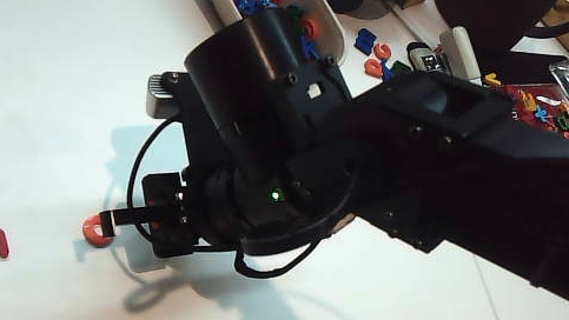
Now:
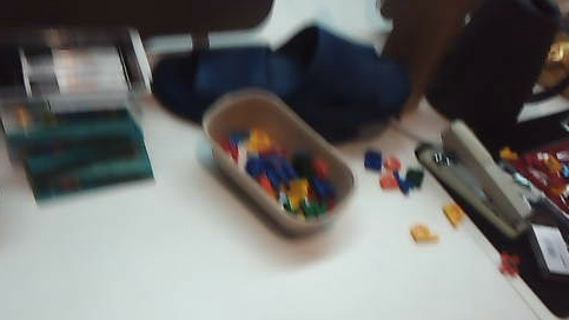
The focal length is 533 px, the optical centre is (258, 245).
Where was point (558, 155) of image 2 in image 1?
[538, 97]
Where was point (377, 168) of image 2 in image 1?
[366, 51]
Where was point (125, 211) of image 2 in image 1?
[89, 0]
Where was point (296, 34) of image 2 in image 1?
out of view
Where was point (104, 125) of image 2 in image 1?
out of view
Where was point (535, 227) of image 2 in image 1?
hidden
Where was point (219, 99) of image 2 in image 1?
out of view
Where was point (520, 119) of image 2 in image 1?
[514, 48]
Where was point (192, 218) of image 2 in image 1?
[162, 34]
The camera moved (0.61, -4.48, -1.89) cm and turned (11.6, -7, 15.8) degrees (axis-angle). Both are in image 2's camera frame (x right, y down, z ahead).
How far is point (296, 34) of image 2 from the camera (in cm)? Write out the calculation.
In image 1: out of view, so can't triangulate
Depth by eye ≈ 67.0 cm
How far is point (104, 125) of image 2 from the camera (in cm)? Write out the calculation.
In image 1: out of view, so can't triangulate
Depth by eye ≈ 59.1 cm
